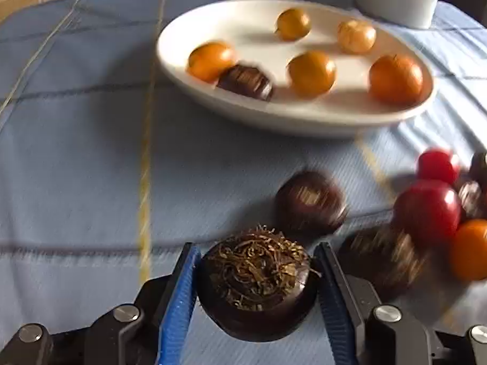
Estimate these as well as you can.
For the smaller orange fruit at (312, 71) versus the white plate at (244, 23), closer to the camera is the smaller orange fruit.
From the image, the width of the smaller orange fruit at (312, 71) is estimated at 3.8 cm.
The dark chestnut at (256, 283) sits 9.8 cm from the camera.
